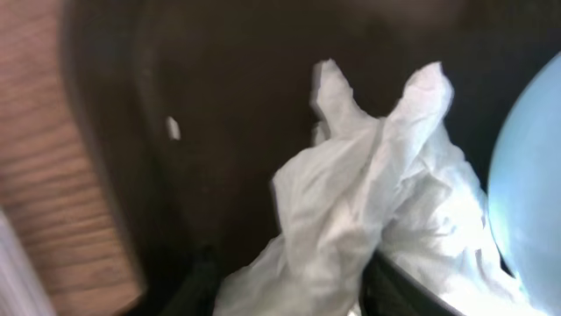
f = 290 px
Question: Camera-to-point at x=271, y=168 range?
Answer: 99 millimeters.

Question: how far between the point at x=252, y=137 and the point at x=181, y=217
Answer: 40 millimeters.

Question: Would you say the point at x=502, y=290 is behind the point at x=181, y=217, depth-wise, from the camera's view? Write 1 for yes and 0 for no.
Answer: 0

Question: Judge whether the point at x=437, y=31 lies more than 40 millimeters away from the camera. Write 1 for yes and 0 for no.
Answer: 1

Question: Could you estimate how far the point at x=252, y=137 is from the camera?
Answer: 98 millimeters.

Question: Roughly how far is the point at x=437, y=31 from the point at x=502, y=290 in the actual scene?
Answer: 79 millimeters.

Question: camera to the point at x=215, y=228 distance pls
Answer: 104 millimeters.

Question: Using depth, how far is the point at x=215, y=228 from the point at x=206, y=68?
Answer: 56 millimeters.

